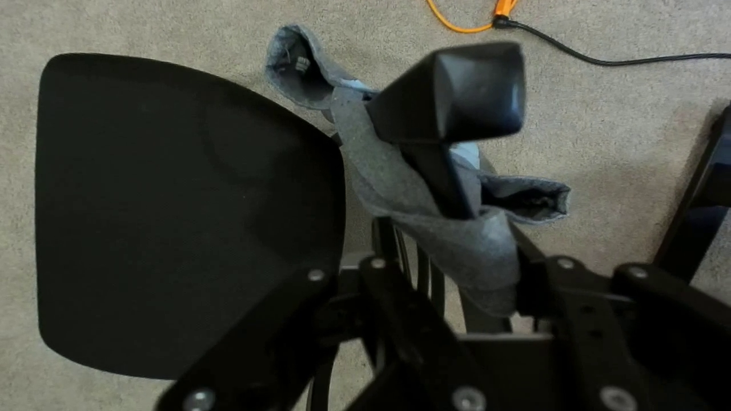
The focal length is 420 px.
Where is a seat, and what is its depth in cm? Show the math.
Location: (191, 193)
Opposite edges: (36, 213), (343, 223)
Size in pixels = √((343 - 36)² + (223 - 213)²) = 307 px
Physical size ≈ 42.1 cm
Distance = focal length · physical size / size in pixels = 420 · 42.1 / 307 = 57.6 cm
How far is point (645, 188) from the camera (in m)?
0.960
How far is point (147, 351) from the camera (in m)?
0.602
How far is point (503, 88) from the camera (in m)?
0.112
